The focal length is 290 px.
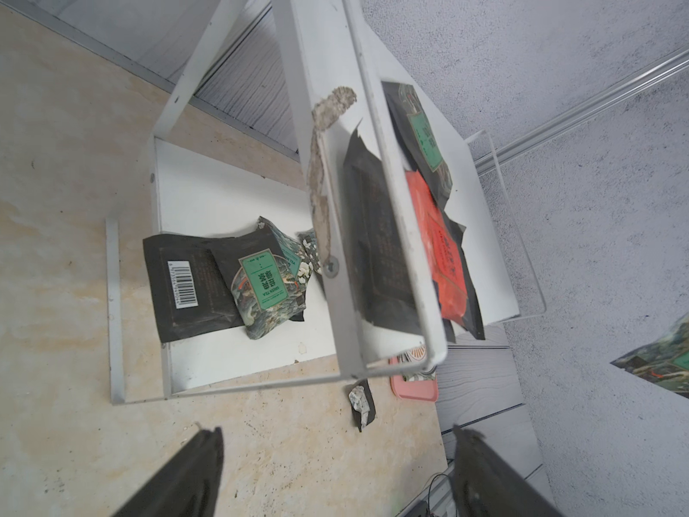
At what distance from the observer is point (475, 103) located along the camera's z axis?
66.2 centimetres

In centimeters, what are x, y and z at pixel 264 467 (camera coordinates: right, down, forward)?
(-11.1, 27.1, 38.0)

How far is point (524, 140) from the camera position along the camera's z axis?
30.95 inches

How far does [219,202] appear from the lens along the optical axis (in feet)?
0.884

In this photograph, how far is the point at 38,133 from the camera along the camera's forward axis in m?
0.304

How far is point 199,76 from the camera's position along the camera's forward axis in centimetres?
20.3

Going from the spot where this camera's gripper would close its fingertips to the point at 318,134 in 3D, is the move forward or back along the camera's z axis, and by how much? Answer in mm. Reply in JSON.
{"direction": "forward", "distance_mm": 22}

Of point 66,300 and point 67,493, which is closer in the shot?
point 67,493

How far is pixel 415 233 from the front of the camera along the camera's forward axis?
9.4cm

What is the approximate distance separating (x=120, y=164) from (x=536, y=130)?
88.3 centimetres

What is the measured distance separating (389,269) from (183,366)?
0.178 m

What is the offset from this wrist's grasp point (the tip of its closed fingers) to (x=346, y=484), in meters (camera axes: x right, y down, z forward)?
(0.007, 0.307, 0.384)

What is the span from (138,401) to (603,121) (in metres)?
1.015

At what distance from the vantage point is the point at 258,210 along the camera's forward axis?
11.96 inches

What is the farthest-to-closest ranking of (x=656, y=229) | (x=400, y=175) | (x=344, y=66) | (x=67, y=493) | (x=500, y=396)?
(x=500, y=396)
(x=656, y=229)
(x=67, y=493)
(x=344, y=66)
(x=400, y=175)

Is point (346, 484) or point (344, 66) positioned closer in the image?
point (344, 66)

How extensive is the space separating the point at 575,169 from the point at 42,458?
1.022 m

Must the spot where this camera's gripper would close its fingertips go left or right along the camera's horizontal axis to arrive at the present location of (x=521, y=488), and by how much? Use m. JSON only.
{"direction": "right", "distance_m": 0.043}

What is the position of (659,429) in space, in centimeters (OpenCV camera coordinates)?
(61.4, 31.3, 58.5)

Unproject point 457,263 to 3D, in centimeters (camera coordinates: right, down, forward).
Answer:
(6.7, 0.3, 17.9)

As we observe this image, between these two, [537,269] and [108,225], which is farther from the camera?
[537,269]

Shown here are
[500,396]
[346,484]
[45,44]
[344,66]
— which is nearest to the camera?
[344,66]

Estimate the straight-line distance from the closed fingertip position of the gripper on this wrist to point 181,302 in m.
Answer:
0.170

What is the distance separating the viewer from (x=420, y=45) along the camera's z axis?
0.520 meters

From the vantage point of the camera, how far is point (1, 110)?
28.7 centimetres

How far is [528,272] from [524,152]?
29.2 cm

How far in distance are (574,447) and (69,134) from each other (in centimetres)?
103.5
